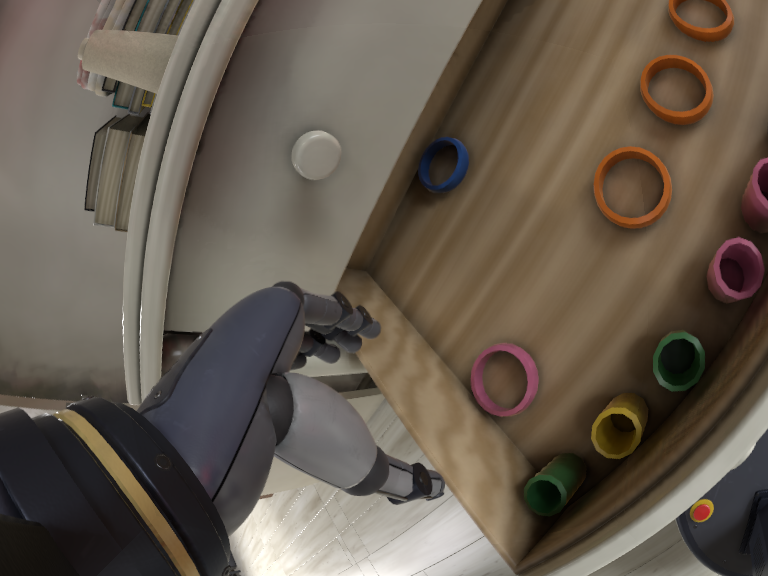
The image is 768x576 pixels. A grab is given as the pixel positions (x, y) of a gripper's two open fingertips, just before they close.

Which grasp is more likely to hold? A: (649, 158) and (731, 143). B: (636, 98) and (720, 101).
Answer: B

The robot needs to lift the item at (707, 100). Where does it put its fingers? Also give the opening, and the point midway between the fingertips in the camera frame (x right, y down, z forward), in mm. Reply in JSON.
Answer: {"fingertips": [[634, 92], [720, 93]], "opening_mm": 90, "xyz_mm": [268, -179, 186]}

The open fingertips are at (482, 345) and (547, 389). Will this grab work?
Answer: Yes

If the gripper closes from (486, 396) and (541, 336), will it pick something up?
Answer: No

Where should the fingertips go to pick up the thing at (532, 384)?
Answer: [[489, 341], [538, 407]]

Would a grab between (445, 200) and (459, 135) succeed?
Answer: Yes

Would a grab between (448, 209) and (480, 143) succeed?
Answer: No

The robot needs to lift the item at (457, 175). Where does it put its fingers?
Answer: [[429, 197], [462, 135]]

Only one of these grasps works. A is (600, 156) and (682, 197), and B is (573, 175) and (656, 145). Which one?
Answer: A

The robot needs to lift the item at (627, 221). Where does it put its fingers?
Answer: [[590, 206], [675, 172]]

